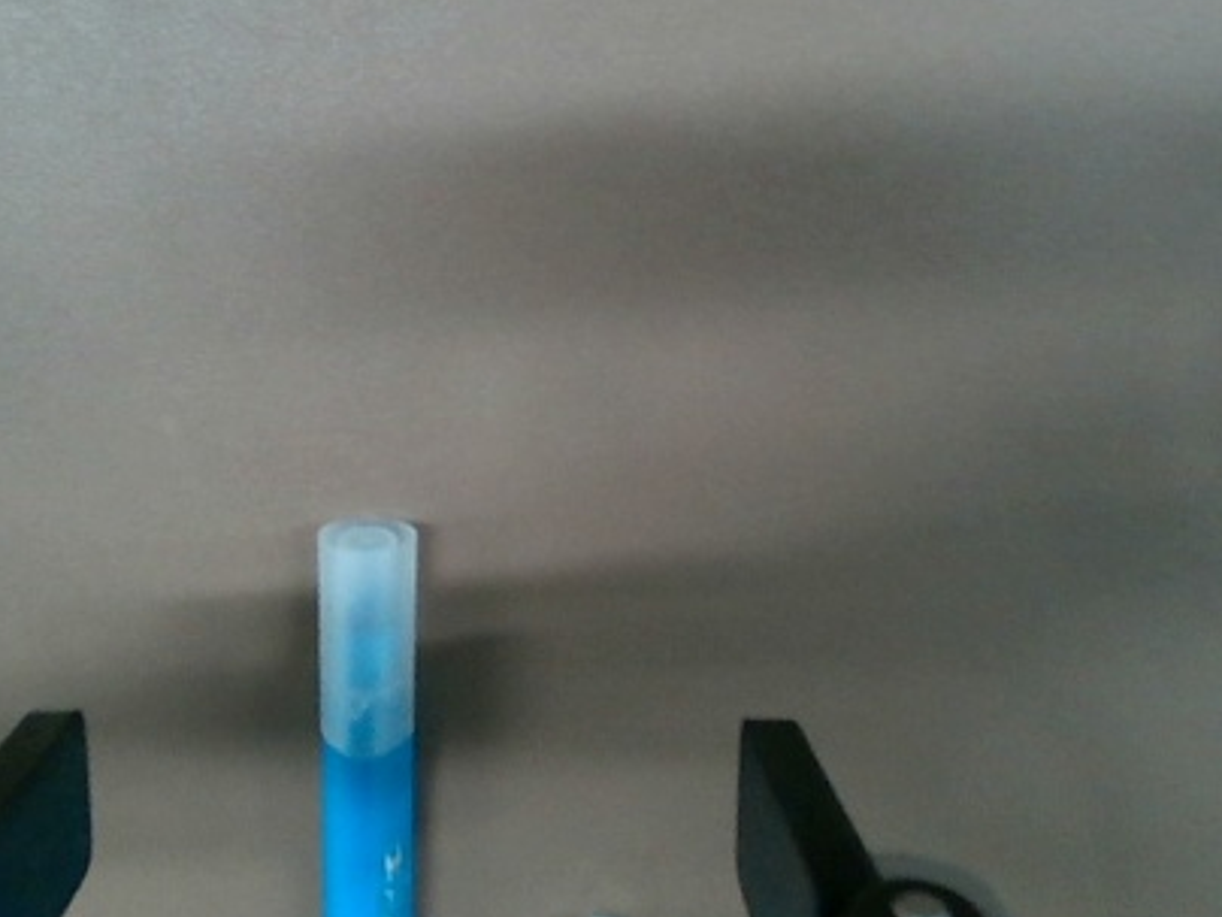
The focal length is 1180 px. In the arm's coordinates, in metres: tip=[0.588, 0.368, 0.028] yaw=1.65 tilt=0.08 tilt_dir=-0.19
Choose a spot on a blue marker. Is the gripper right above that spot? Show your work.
Blue marker: at (364, 549)
Spot straight below the gripper: (441, 643)
Offset right in the picture ≈ -0.011 m
Offset up in the picture ≈ 0.020 m
Picture right, in the arm's axes = (cos(yaw), sin(yaw)) = (cos(1.65), sin(1.65)) = (-0.079, 0.997)
Picture up, in the arm's axes = (-sin(yaw), cos(yaw)) = (-0.997, -0.079)
Move = offset right × picture right + offset up × picture up = -0.011 × (-0.079, 0.997) + 0.020 × (-0.997, -0.079) = (-0.019, -0.013) m
New position = tip + move = (0.588, 0.368) + (-0.019, -0.013) = (0.569, 0.355) m
Distance to move = √((-0.019)² + (-0.013)²) = 0.023 m
Lined up (within 0.02 m)? 0.023 ≥ 0.02, so no
